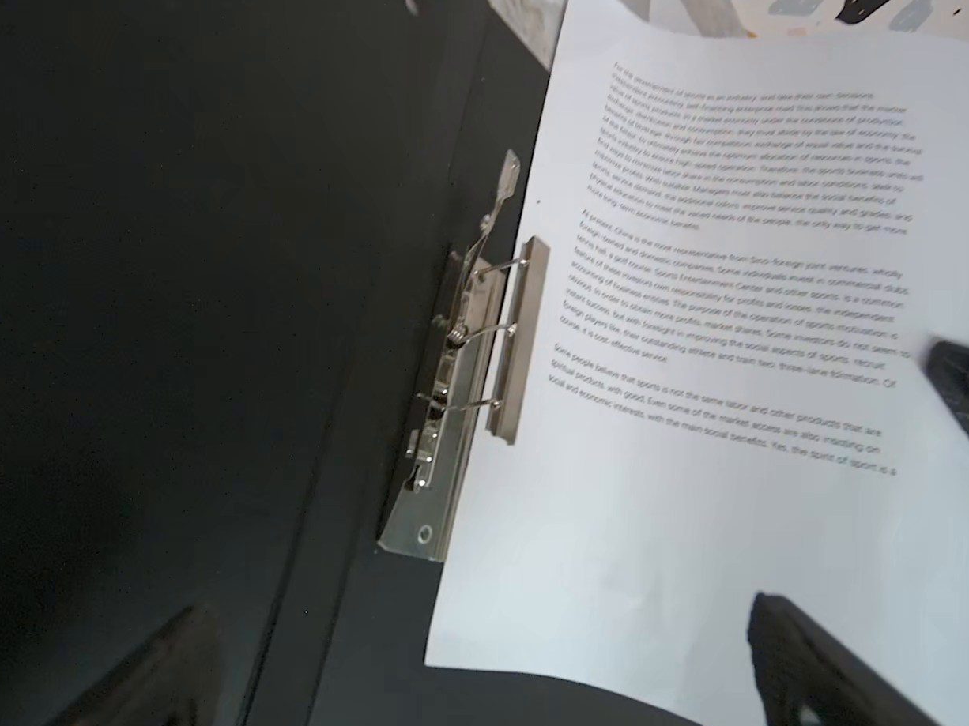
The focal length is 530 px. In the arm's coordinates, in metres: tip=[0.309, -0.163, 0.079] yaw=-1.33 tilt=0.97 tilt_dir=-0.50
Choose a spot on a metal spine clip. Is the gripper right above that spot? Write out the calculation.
Metal spine clip: pixel (469, 325)
Spot straight below the gripper: (311, 577)
Error right in the picture ≈ 0.051 m
Error up in the picture ≈ 0.070 m
Picture right, in the arm's axes = (cos(yaw), sin(yaw)) = (cos(-1.33), sin(-1.33)) = (0.238, -0.971)
Picture up, in the arm's axes = (-sin(yaw), cos(yaw)) = (0.971, 0.238)
Move = error right * picture right + error up * picture up = 0.051 * (0.238, -0.971) + 0.070 * (0.971, 0.238) = (0.080, -0.033) m
Goal = tip + move = (0.309, -0.163) + (0.080, -0.033) = (0.389, -0.196) m
Distance to move = sqrt(0.080^2 + (-0.033)^2) = 0.087 m
Lined up (within 0.02 m)? 0.087 >= 0.02, so no
